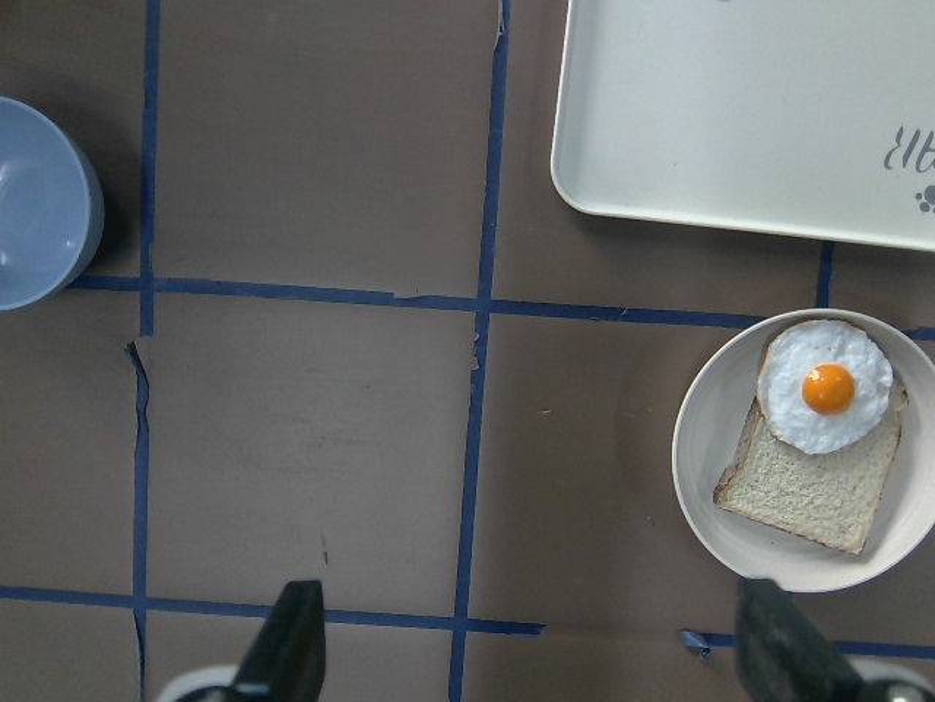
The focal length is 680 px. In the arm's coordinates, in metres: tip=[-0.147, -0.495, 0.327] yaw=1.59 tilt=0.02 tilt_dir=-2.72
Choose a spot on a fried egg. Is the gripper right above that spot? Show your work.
Fried egg: at (826, 376)
Spot straight below the gripper: (492, 392)
Offset right in the image: about 0.221 m
Offset up in the image: about 0.014 m
Image right, in the arm's axes = (cos(yaw), sin(yaw)) = (cos(1.59), sin(1.59)) = (-0.019, 1.000)
Image up, in the arm's axes = (-sin(yaw), cos(yaw)) = (-1.000, -0.019)
Move = offset right * image right + offset up * image up = 0.221 * (-0.019, 1.000) + 0.014 * (-1.000, -0.019) = (-0.018, 0.221) m
Target = tip + move = (-0.147, -0.495) + (-0.018, 0.221) = (-0.165, -0.274) m
Length of the move = sqrt((-0.018)^2 + 0.221^2) = 0.222 m
Lined up (within 0.02 m)? 0.222 >= 0.02, so no
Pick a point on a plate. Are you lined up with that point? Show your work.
Plate: at (754, 549)
Spot straight below the gripper: (492, 392)
Offset right in the image: about 0.187 m
Offset up in the image: about -0.114 m
Image right, in the arm's axes = (cos(yaw), sin(yaw)) = (cos(1.59), sin(1.59)) = (-0.019, 1.000)
Image up, in the arm's axes = (-sin(yaw), cos(yaw)) = (-1.000, -0.019)
Move = offset right * image right + offset up * image up = 0.187 * (-0.019, 1.000) + (-0.114) * (-1.000, -0.019) = (0.110, 0.189) m
Target = tip + move = (-0.147, -0.495) + (0.110, 0.189) = (-0.037, -0.306) m
Length of the move = sqrt(0.110^2 + 0.189^2) = 0.219 m
Lined up (within 0.02 m)? 0.219 >= 0.02, so no
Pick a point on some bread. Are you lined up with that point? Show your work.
Bread: at (820, 497)
Spot straight below the gripper: (492, 392)
Offset right in the image: about 0.228 m
Offset up in the image: about -0.073 m
Image right, in the arm's axes = (cos(yaw), sin(yaw)) = (cos(1.59), sin(1.59)) = (-0.019, 1.000)
Image up, in the arm's axes = (-sin(yaw), cos(yaw)) = (-1.000, -0.019)
Move = offset right * image right + offset up * image up = 0.228 * (-0.019, 1.000) + (-0.073) * (-1.000, -0.019) = (0.069, 0.229) m
Target = tip + move = (-0.147, -0.495) + (0.069, 0.229) = (-0.078, -0.266) m
Length of the move = sqrt(0.069^2 + 0.229^2) = 0.239 m
Lined up (within 0.02 m)? 0.239 >= 0.02, so no
